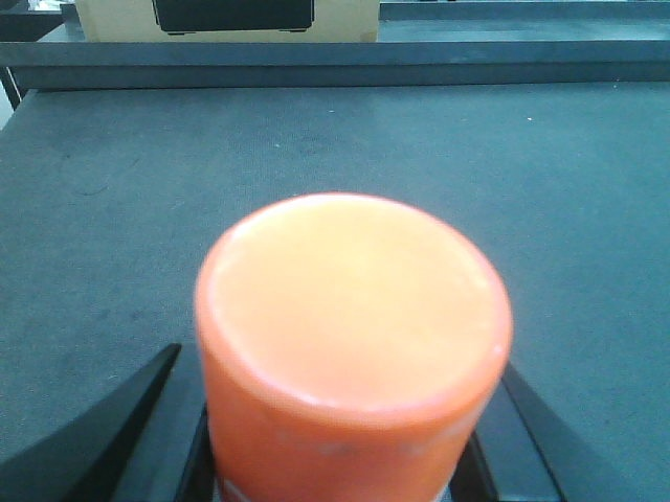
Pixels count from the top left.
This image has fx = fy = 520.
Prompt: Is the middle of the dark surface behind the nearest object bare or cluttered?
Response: Bare, with nothing on it

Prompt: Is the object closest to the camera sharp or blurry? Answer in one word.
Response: Blurry

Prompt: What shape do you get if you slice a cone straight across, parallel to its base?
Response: You get a circle, smaller than the base.

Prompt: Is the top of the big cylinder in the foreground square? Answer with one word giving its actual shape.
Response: Round

Prompt: the depth at the large orange cylinder at pixel [351, 302]?
Response: around 0.080 meters

Prompt: what is distance between point [282, 449] and the large orange cylinder at pixel [351, 302]
Response: around 0.023 meters

